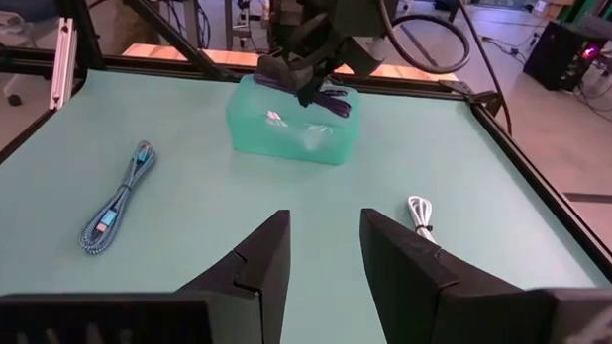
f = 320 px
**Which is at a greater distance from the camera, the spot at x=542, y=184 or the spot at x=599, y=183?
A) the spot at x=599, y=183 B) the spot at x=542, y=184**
A

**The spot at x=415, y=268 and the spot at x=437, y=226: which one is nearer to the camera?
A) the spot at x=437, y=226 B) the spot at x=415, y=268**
B

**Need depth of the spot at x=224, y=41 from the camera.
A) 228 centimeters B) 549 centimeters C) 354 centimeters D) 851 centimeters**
A

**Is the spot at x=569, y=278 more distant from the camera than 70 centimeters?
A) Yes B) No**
B

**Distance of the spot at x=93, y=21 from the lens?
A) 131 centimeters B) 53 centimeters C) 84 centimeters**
B

